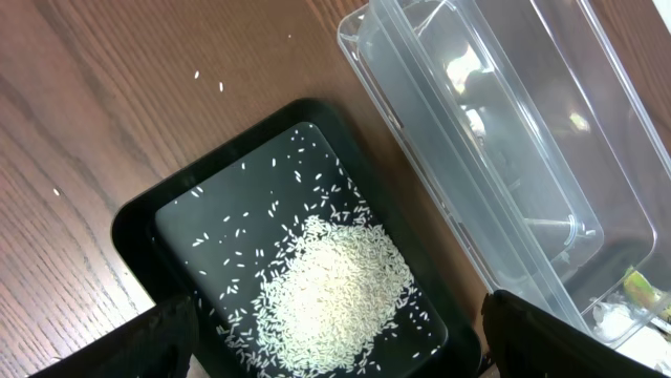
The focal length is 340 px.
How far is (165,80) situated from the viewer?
0.915ft

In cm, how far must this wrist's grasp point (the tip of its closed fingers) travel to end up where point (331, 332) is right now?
22.2

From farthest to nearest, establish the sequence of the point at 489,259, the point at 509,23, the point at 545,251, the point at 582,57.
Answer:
the point at 545,251, the point at 489,259, the point at 509,23, the point at 582,57

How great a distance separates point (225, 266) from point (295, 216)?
70 mm

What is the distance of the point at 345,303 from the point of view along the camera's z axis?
301 mm

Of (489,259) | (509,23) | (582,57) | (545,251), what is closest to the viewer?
(582,57)

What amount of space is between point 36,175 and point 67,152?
28 mm

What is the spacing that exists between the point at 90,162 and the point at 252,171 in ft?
0.412

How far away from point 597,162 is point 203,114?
0.341 m

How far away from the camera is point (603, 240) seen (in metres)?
0.342

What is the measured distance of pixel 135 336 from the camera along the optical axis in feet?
0.231

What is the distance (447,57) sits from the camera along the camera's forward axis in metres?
0.328

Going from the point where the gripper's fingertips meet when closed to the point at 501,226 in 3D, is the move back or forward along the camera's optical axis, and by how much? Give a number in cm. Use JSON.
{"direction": "forward", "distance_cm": 15.9}

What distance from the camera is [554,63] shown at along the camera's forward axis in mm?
276

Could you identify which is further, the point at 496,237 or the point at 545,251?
the point at 545,251

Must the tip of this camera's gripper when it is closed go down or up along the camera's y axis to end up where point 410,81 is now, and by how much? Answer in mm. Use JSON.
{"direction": "up", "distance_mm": 114}

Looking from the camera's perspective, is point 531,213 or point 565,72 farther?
point 531,213

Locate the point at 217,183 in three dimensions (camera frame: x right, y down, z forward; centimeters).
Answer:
(-9.9, -0.5, 28.1)

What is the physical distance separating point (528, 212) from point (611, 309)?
0.394ft

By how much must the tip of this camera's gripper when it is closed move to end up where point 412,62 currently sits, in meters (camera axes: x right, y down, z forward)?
(0.052, -0.120, 0.136)

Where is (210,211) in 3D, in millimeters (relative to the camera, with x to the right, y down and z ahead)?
(-105, 18, 280)

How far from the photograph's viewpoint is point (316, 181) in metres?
0.298

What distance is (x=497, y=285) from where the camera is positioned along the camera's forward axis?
1.078 feet

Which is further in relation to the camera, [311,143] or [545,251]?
[545,251]

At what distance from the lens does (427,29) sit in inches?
12.76

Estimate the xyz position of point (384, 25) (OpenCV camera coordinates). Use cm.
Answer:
(3.3, -11.6, 24.0)

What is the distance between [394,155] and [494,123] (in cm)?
11.0
